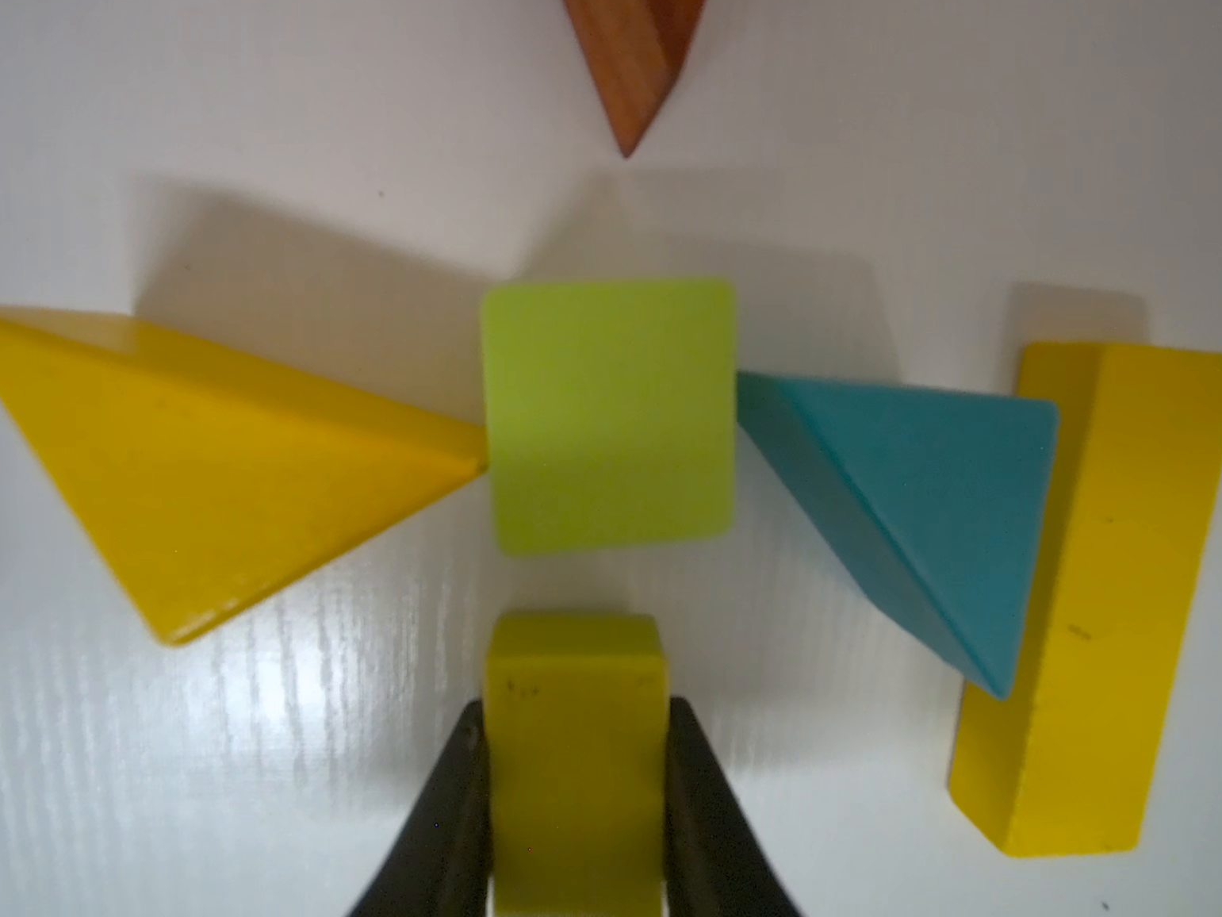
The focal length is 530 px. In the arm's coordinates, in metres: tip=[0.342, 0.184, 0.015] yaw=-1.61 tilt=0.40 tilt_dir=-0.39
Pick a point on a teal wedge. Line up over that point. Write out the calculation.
Teal wedge: pixel (925, 494)
Spot straight below the gripper: (573, 735)
Offset right in the picture ~ 0.047 m
Offset up in the picture ~ 0.044 m
Picture right, in the arm's axes = (cos(yaw), sin(yaw)) = (cos(-1.61), sin(-1.61)) = (-0.039, -0.999)
Picture up, in the arm's axes = (-sin(yaw), cos(yaw)) = (0.999, -0.039)
Move = offset right * picture right + offset up * picture up = 0.047 * (-0.039, -0.999) + 0.044 * (0.999, -0.039) = (0.042, -0.049) m
Goal = tip + move = (0.342, 0.184) + (0.042, -0.049) = (0.384, 0.135) m
Length of the move = sqrt(0.042**2 + (-0.049)**2) = 0.065 m
Lined up before the move (within 0.02 m)? 0.065 >= 0.02, so no
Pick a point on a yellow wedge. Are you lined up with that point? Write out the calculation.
Yellow wedge: pixel (227, 466)
Spot straight below the gripper: (573, 735)
Offset right in the picture ~ -0.047 m
Offset up in the picture ~ 0.048 m
Picture right, in the arm's axes = (cos(yaw), sin(yaw)) = (cos(-1.61), sin(-1.61)) = (-0.039, -0.999)
Picture up, in the arm's axes = (-sin(yaw), cos(yaw)) = (0.999, -0.039)
Move = offset right * picture right + offset up * picture up = -0.047 * (-0.039, -0.999) + 0.048 * (0.999, -0.039) = (0.050, 0.045) m
Goal = tip + move = (0.342, 0.184) + (0.050, 0.045) = (0.392, 0.229) m
Length of the move = sqrt(0.050**2 + 0.045**2) = 0.067 m
Lined up (within 0.02 m)? 0.067 >= 0.02, so no
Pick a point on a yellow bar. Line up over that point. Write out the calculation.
Yellow bar: pixel (575, 747)
Spot straight below the gripper: (573, 735)
Offset right in the picture ~ -0.001 m
Offset up in the picture ~ 0.006 m, after correcting for the viewing angle (in raw pixels, the point is below the landing spot)
Picture right, in the arm's axes = (cos(yaw), sin(yaw)) = (cos(-1.61), sin(-1.61)) = (-0.039, -0.999)
Picture up, in the arm's axes = (-sin(yaw), cos(yaw)) = (0.999, -0.039)
Move = offset right * picture right + offset up * picture up = -0.001 * (-0.039, -0.999) + 0.006 * (0.999, -0.039) = (0.006, 0.001) m
Goal = tip + move = (0.342, 0.184) + (0.006, 0.001) = (0.348, 0.185) m
Length of the move = sqrt(0.006**2 + 0.001**2) = 0.006 m
Lined up before the move (within 0.02 m)? 0.006 < 0.02, so yes
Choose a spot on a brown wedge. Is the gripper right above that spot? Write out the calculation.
Brown wedge: pixel (630, 40)
Spot straight below the gripper: (573, 735)
Offset right in the picture ~ 0.005 m
Offset up in the picture ~ 0.103 m
Picture right, in the arm's axes = (cos(yaw), sin(yaw)) = (cos(-1.61), sin(-1.61)) = (-0.039, -0.999)
Picture up, in the arm's axes = (-sin(yaw), cos(yaw)) = (0.999, -0.039)
Move = offset right * picture right + offset up * picture up = 0.005 * (-0.039, -0.999) + 0.103 * (0.999, -0.039) = (0.103, -0.009) m
Goal = tip + move = (0.342, 0.184) + (0.103, -0.009) = (0.445, 0.175) m
Length of the move = sqrt(0.103**2 + (-0.009)**2) = 0.103 m
Lined up (within 0.02 m)? 0.103 >= 0.02, so no
